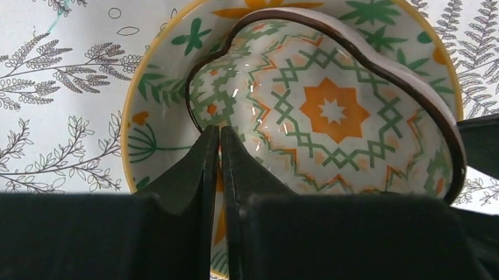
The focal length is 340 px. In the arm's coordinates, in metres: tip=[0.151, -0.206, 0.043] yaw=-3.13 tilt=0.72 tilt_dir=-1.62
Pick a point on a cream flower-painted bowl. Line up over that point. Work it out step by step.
Cream flower-painted bowl: pixel (159, 133)
Where the gripper would land: (214, 116)
Offset right in the image ~ -0.023 m
Offset up in the image ~ 0.005 m, after correcting for the viewing angle (in raw pixels, the point is below the landing spot)
Image right, in the arm's axes = (cos(yaw), sin(yaw)) = (cos(-3.13), sin(-3.13)) = (-1.000, -0.012)
Image up, in the arm's axes = (-sin(yaw), cos(yaw)) = (0.012, -1.000)
Move = offset right * image right + offset up * image up = -0.023 * (-1.000, -0.012) + 0.005 * (0.012, -1.000) = (0.023, -0.005) m
Target = tip + move = (0.151, -0.206) + (0.023, -0.005) = (0.174, -0.211) m
Distance to move = sqrt(0.023**2 + (-0.005)**2) = 0.024 m
Lined up to begin with (within 0.02 m)? 0.024 >= 0.02, so no
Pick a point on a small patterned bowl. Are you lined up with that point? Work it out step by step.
Small patterned bowl: pixel (321, 137)
Where the gripper would land: (214, 116)
Offset right in the image ~ 0.047 m
Offset up in the image ~ -0.003 m
Image right, in the arm's axes = (cos(yaw), sin(yaw)) = (cos(-3.13), sin(-3.13)) = (-1.000, -0.012)
Image up, in the arm's axes = (-sin(yaw), cos(yaw)) = (0.012, -1.000)
Move = offset right * image right + offset up * image up = 0.047 * (-1.000, -0.012) + (-0.003) * (0.012, -1.000) = (-0.047, 0.002) m
Target = tip + move = (0.151, -0.206) + (-0.047, 0.002) = (0.104, -0.204) m
Distance to move = sqrt((-0.047)**2 + 0.002**2) = 0.047 m
Lined up (within 0.02 m)? 0.047 >= 0.02, so no
